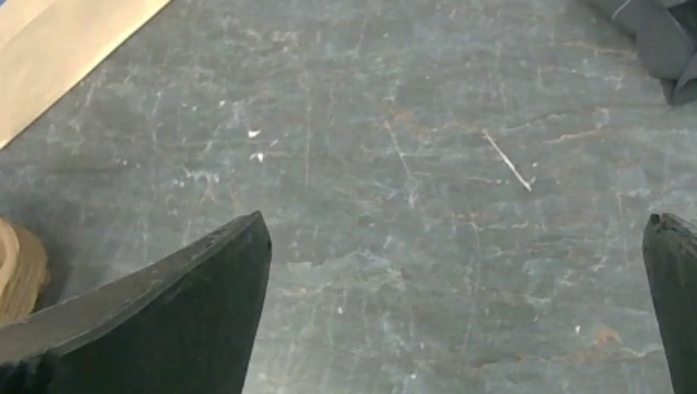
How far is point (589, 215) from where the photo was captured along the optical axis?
0.538 meters

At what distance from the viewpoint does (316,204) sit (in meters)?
0.592

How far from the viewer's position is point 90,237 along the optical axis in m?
0.625

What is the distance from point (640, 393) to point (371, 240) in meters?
0.245

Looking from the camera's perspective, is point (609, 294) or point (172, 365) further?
point (609, 294)

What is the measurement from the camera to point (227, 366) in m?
0.130

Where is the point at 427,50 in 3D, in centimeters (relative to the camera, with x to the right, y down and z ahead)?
(7.6, -13.9, 62.2)

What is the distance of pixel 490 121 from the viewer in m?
0.585

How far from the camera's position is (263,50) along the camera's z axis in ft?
2.156

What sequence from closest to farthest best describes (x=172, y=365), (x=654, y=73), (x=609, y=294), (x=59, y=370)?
(x=59, y=370), (x=172, y=365), (x=609, y=294), (x=654, y=73)

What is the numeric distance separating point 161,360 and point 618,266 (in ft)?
1.590

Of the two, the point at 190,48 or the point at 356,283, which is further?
the point at 190,48

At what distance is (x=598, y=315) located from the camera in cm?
51.1

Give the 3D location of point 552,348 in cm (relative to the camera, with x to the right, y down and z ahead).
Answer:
(16.0, 11.9, 51.1)

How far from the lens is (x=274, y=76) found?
64.5 centimetres

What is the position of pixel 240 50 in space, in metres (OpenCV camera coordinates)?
(-0.101, -0.142, 0.662)

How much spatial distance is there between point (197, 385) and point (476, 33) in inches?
21.84

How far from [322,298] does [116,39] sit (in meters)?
0.336

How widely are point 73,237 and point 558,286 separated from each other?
16.46 inches

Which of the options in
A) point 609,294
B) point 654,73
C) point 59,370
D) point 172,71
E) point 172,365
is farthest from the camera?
point 172,71

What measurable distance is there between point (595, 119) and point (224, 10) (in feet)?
1.241

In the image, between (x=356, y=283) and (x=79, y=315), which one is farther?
(x=356, y=283)

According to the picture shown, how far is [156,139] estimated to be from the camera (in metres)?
0.646
